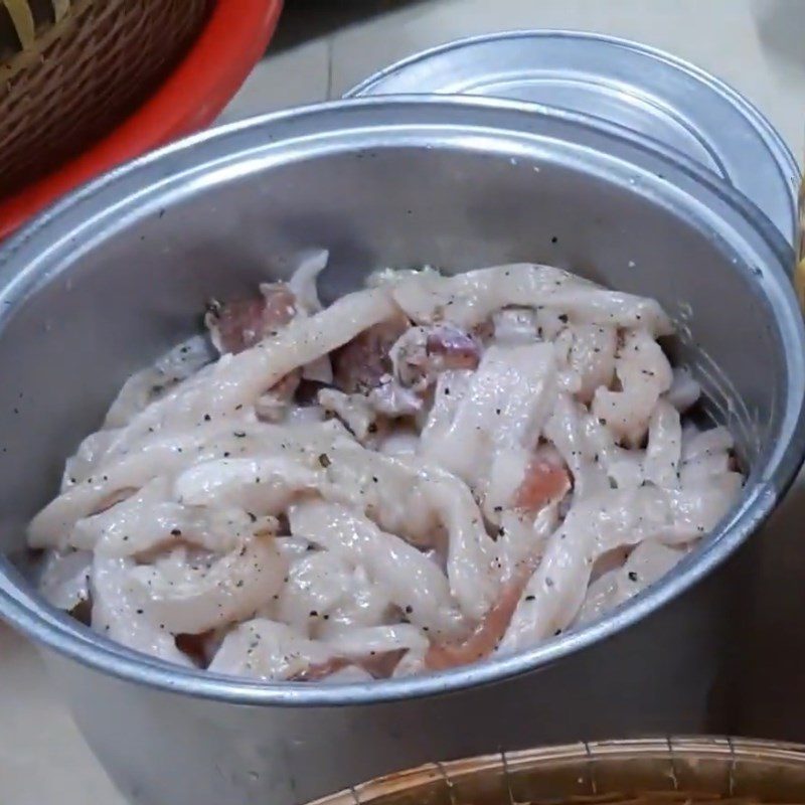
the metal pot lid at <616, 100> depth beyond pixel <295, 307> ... 5.7 in
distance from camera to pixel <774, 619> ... 37.7 in
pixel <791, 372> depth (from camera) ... 31.8 in
